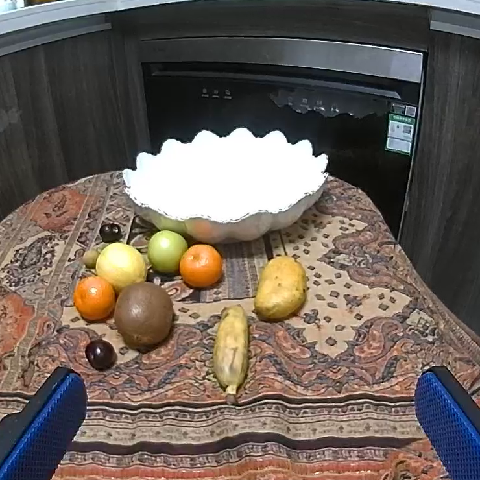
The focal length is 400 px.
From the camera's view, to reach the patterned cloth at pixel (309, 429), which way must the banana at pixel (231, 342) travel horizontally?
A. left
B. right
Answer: B
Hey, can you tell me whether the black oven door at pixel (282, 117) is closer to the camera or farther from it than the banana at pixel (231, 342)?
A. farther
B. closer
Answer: A
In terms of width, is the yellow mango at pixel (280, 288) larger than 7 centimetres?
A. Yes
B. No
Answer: B
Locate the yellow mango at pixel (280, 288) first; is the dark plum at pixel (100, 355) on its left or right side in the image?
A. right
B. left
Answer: B
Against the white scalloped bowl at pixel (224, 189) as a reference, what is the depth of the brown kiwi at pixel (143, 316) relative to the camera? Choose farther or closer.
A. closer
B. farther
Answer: A
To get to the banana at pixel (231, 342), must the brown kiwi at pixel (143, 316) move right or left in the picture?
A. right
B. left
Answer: A
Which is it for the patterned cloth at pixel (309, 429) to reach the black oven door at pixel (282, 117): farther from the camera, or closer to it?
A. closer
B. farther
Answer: B
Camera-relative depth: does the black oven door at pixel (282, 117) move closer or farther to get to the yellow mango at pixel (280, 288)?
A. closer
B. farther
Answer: A
